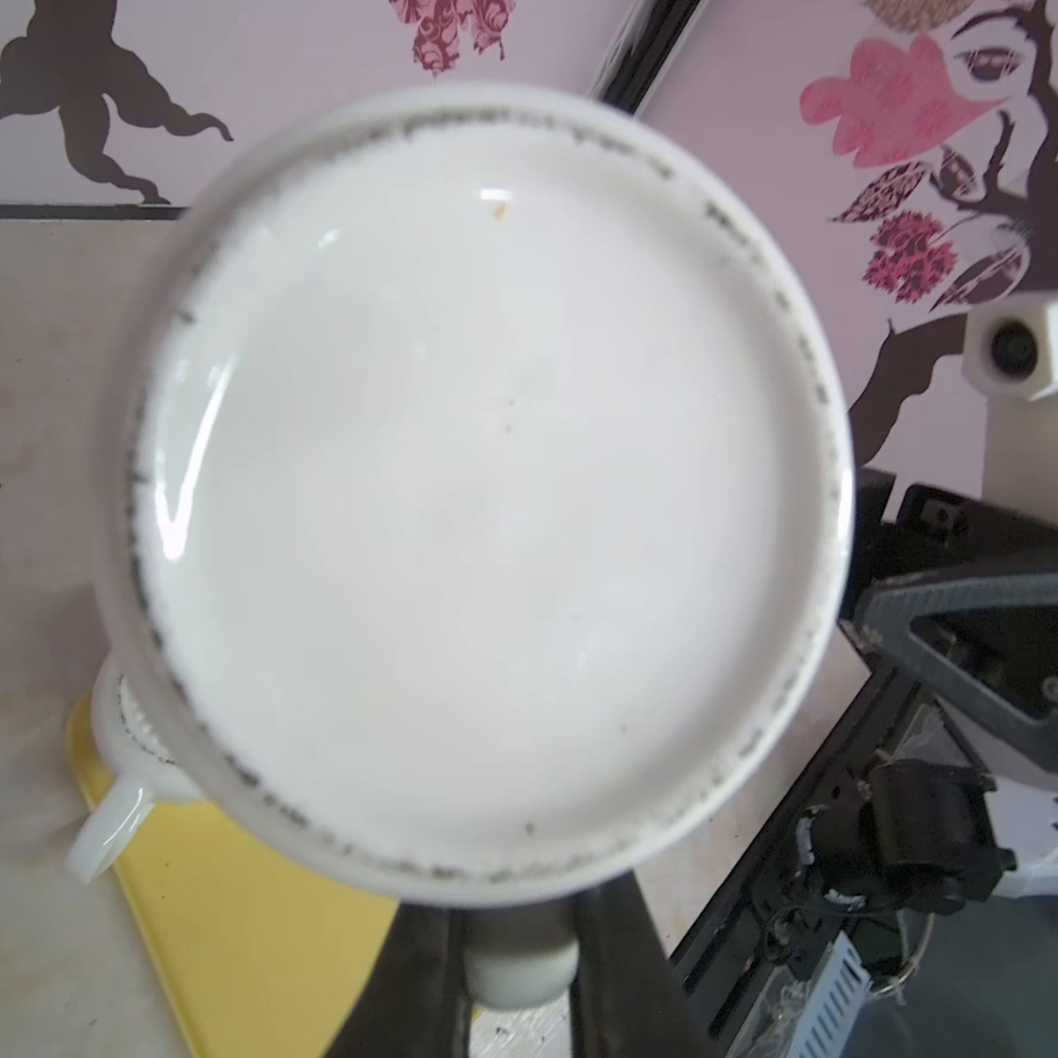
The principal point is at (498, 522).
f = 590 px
In the camera's frame, with x right, y down, z forward, what is the (x, y, z) position of the white mug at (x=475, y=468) in meters?

[-0.003, -0.004, 0.060]

